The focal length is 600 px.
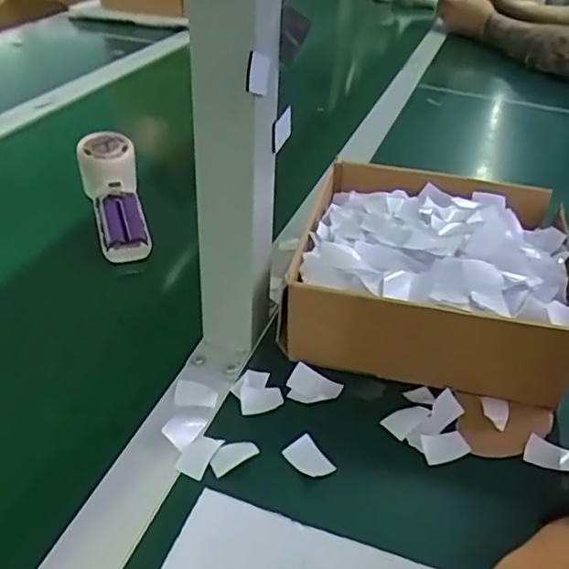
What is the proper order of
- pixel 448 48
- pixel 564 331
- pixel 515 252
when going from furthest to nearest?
pixel 448 48 → pixel 515 252 → pixel 564 331

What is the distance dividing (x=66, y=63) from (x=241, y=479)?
1.19 metres

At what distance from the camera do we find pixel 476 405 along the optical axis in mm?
410

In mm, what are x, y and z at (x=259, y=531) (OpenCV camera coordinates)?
(-14, 136, 326)

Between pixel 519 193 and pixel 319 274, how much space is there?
22.8cm

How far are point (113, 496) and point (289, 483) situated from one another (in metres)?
0.10

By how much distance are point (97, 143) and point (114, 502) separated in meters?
0.39

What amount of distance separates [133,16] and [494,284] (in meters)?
1.04

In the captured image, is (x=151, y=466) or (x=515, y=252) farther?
(x=515, y=252)

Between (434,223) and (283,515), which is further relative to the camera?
(434,223)

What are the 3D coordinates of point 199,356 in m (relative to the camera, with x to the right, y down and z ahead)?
(-0.063, 0.053, 0.442)

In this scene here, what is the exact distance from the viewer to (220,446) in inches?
14.87

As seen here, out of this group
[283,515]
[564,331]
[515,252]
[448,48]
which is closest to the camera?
[283,515]

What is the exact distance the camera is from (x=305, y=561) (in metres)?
0.32

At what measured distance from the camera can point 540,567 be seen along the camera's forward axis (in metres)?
0.28

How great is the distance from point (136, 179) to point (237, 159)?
0.992 ft

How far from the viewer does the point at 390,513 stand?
34.2 cm

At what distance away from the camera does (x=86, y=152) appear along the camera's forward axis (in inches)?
23.77

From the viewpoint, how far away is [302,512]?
337 millimetres

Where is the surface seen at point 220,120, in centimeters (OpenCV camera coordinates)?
(-3.7, -9.5, 34.4)

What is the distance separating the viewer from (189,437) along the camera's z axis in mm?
385

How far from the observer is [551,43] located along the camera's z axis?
1114mm

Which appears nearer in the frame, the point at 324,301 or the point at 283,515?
the point at 283,515
